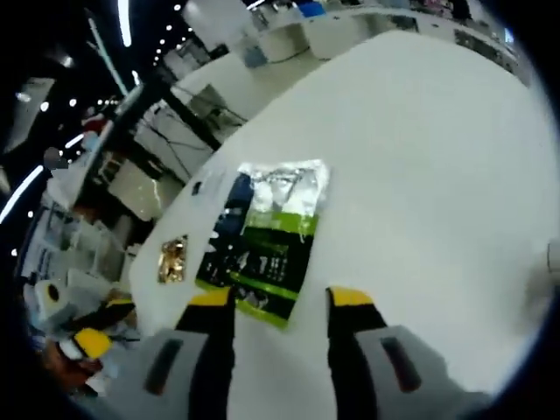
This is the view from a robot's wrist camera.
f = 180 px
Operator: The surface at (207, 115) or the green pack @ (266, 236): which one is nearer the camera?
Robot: green pack @ (266, 236)
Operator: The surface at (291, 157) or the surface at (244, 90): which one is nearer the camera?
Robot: surface at (291, 157)
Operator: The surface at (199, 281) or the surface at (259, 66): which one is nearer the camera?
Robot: surface at (199, 281)
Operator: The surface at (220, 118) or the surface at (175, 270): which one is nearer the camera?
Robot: surface at (175, 270)
